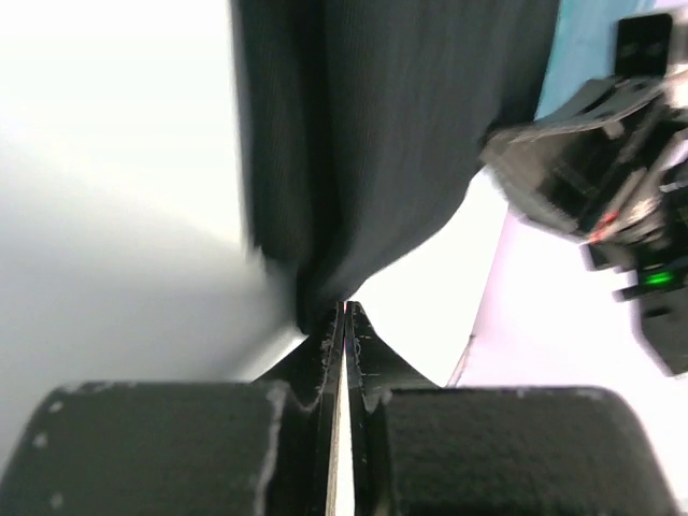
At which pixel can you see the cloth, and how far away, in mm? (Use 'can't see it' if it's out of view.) 387,141, 141 millimetres
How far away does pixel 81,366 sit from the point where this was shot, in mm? 78 millimetres
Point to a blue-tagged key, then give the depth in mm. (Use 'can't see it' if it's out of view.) can't see it
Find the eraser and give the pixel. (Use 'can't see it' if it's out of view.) can't see it
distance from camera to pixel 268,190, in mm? 108 millimetres
